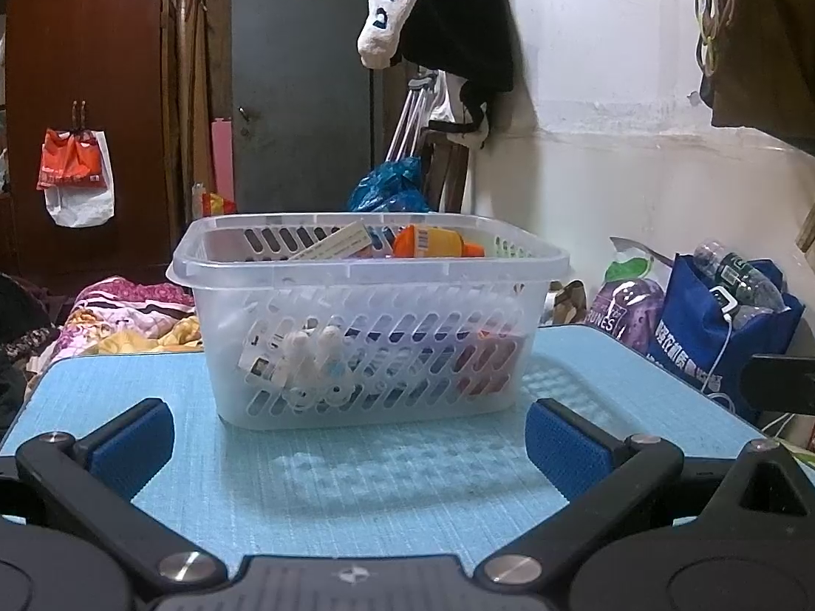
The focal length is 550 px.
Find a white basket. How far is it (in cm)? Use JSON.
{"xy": [374, 339], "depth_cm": 37.1}
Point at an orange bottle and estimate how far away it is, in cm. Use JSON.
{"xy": [415, 242], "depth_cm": 47.9}
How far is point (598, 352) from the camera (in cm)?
52.9
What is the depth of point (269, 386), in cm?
37.3
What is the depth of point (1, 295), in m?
1.214
